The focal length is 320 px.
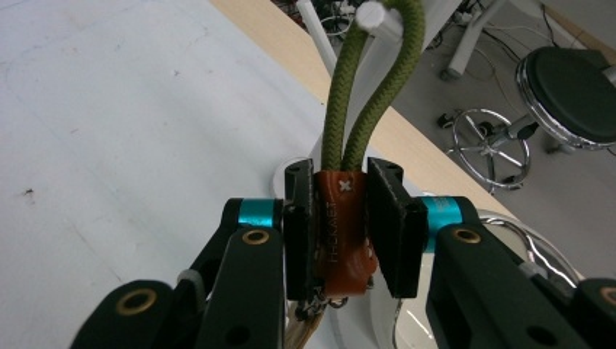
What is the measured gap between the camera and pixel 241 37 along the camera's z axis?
13.62 inches

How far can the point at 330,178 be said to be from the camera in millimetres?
98

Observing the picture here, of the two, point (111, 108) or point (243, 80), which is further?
point (243, 80)

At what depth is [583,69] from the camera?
0.847 metres

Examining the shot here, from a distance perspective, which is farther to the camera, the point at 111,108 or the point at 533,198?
the point at 533,198

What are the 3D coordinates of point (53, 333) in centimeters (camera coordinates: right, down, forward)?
(-16.5, 10.3, 20.4)

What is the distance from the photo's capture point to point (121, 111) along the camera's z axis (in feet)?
0.906

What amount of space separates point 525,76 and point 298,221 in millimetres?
959

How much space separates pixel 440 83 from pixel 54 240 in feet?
4.632

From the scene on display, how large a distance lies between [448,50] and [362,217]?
5.245 ft

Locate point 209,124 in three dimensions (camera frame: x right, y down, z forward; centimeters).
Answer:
(-9.0, -4.7, 29.3)

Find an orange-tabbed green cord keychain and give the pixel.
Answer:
(340, 218)

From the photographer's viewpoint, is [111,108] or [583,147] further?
[583,147]

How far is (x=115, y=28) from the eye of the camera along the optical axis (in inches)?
12.15

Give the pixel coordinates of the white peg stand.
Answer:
[378, 18]

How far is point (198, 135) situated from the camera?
0.285 metres

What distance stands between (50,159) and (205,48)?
0.173 meters

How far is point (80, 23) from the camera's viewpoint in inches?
11.84

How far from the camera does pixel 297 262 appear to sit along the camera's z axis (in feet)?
0.266
